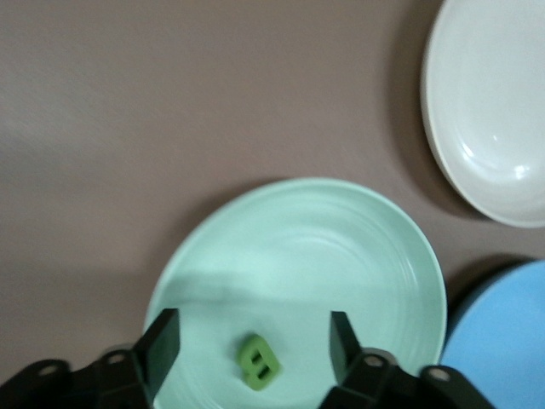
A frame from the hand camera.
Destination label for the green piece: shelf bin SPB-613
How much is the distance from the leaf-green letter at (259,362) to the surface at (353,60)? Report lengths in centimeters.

Around 20.8 centimeters

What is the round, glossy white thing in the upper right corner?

A white plate or bowl

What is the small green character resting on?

The mint green plate

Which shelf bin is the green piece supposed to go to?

The green piece should go to shelf bin SPB-613.

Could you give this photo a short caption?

A robot gripper hovers over dishes on a brownish-grey surface.

